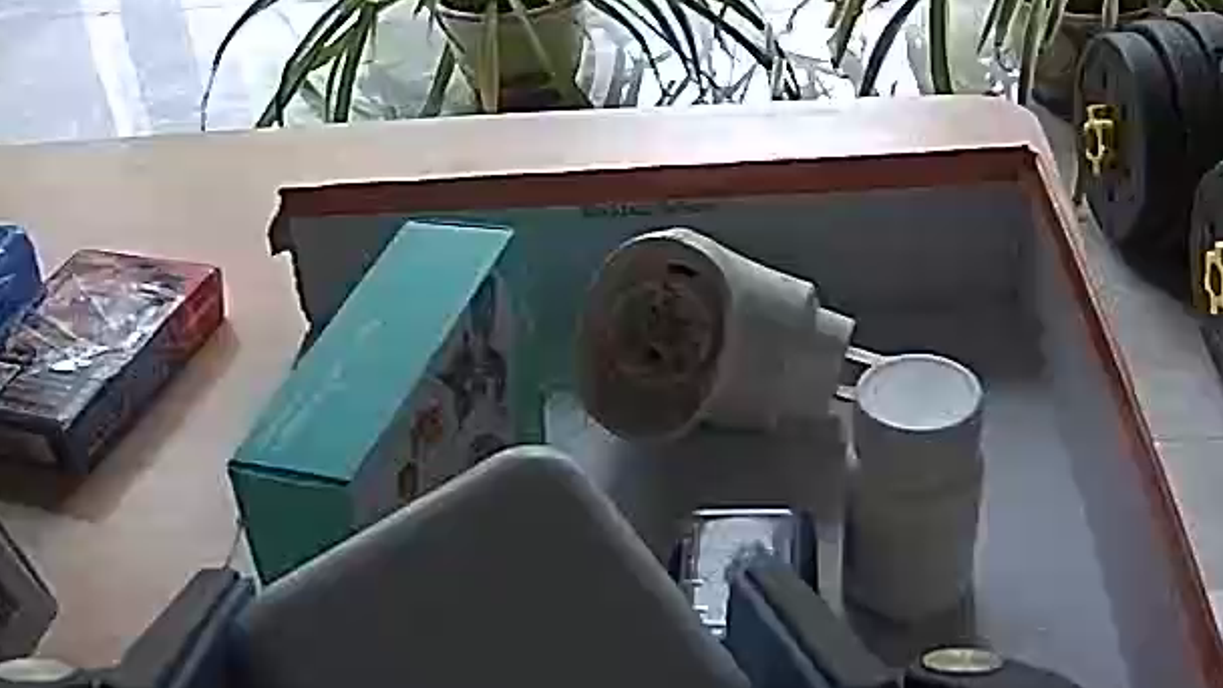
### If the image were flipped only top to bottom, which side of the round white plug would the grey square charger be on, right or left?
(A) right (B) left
(B) left

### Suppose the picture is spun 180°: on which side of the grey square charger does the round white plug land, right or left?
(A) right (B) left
(B) left

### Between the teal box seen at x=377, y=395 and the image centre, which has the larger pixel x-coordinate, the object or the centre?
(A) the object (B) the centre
(B) the centre

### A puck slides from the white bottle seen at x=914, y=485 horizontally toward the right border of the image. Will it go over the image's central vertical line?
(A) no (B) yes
(A) no

